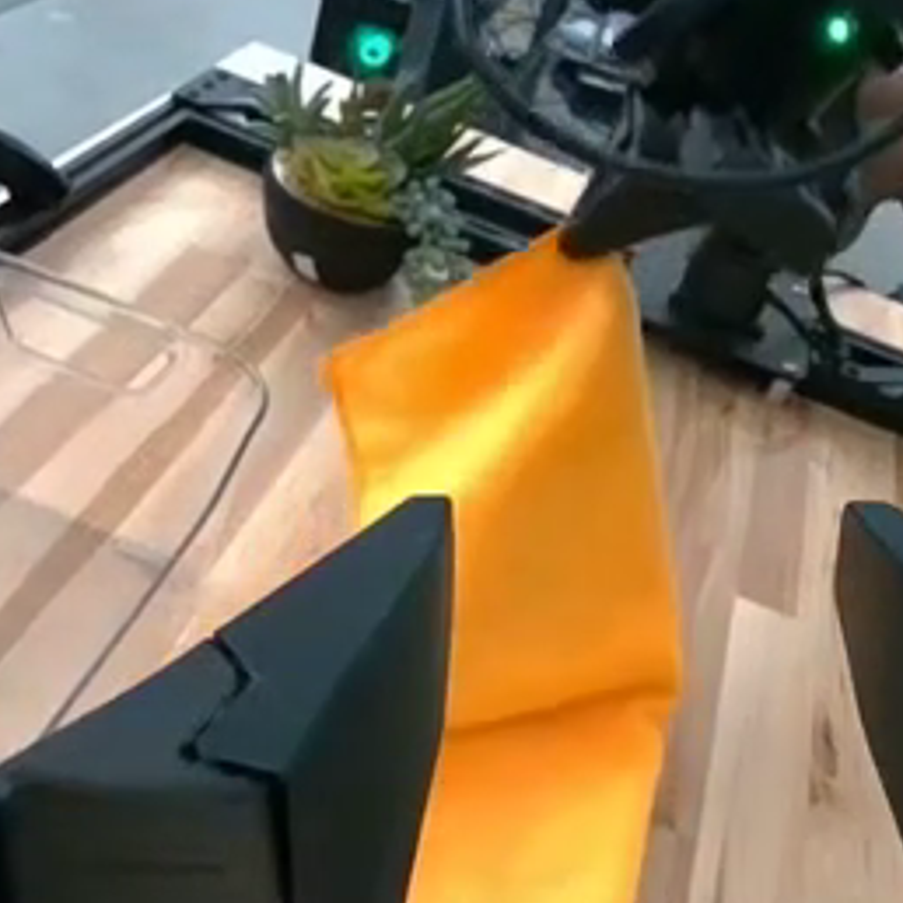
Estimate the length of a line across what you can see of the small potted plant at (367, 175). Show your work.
Actual span: about 12.0 cm
Edges: (360, 293), (373, 87)
Span in pixels = sqrt((373 - 360)^2 + (293 - 87)^2) = 206 px
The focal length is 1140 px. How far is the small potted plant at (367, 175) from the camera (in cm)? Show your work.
Distance = focal length * actual span / span in pixels = 1140 * 12.0 / 206 = 66.4 cm
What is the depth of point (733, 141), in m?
0.40
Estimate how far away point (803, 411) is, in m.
0.72
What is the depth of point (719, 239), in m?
0.70
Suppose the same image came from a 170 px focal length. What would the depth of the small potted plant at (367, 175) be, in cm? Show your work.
Distance = focal length * actual span / span in pixels = 170 * 12.0 / 206 = 9.9 cm
